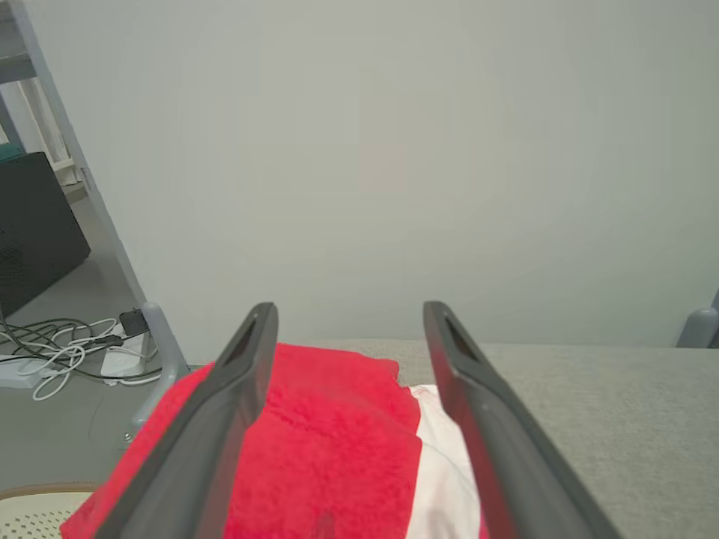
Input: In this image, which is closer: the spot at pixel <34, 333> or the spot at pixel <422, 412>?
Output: spot at pixel <422, 412>
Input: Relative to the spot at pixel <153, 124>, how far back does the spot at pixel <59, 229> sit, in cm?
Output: 76.3
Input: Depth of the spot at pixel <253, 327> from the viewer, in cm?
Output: 9.2
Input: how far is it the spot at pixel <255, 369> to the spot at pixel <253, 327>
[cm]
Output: 1.3
